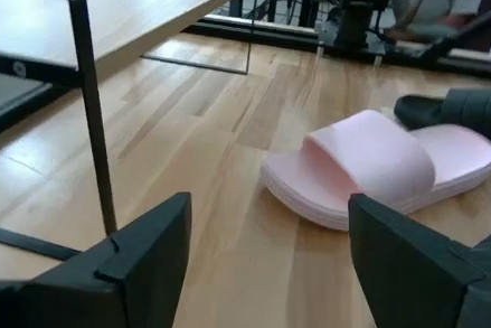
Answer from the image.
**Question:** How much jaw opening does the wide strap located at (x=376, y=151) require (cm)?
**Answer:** 10 cm

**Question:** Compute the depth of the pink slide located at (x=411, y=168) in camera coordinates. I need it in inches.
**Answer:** 12 in

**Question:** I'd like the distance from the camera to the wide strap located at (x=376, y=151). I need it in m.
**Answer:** 0.30 m

